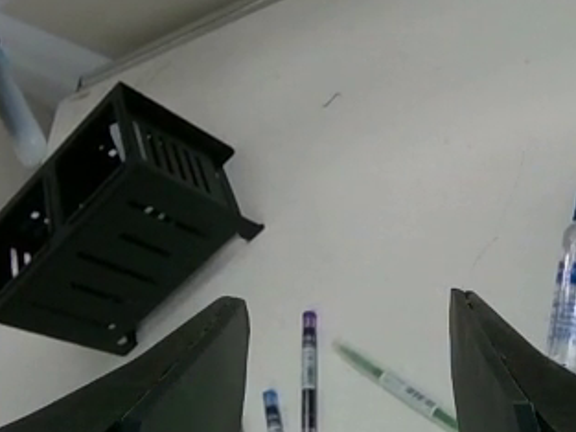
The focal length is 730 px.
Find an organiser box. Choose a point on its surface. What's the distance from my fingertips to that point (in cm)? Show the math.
Where the fingertips would meet: pixel (348, 309), depth ≈ 14.9 cm
Organiser box: pixel (111, 225), depth ≈ 54.3 cm
Forward = object depth - fingertip depth = 54.3 - 14.9 = 39.4 cm
Right of the fingertips ≈ -19.1 cm
Down from the fingertips ≈ -1.2 cm
Distance = sqrt(forward^2 + right^2 + down^2) = sqrt(39.4^2 + (-19.1)^2 + (-1.2)^2) = 43.8 cm
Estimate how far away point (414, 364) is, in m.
0.473
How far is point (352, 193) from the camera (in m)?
0.563
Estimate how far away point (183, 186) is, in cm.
54.4
